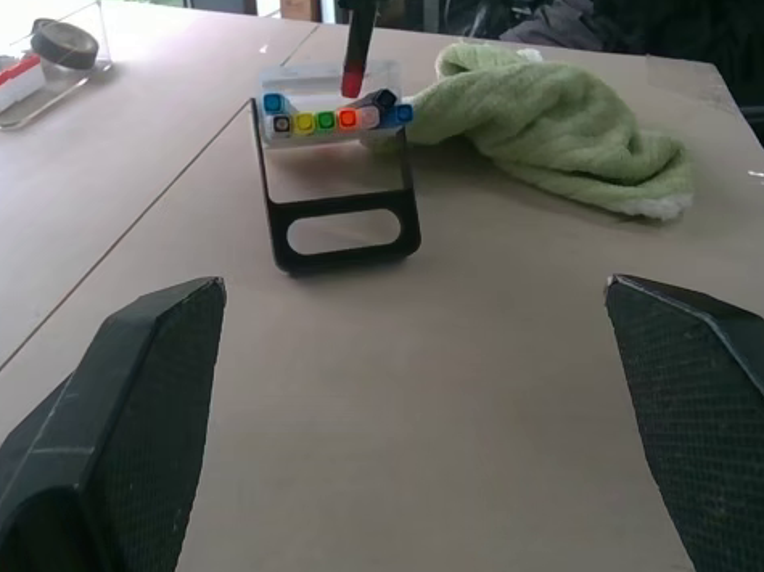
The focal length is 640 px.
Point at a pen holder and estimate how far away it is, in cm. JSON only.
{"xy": [309, 129], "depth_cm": 29.3}
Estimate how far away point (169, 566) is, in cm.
7.4
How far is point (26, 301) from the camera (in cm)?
30.1
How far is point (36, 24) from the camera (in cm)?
48.9
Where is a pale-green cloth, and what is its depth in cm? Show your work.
Location: (549, 121)
Endpoints: (437, 84), (691, 175)
Apparent span = √((691 − 437)² + (175 − 84)²) = 270 px
True span ≈ 15.9 cm
Depth = focal length × true span ÷ apparent span = 640 × 15.9 ÷ 270 = 37.7 cm
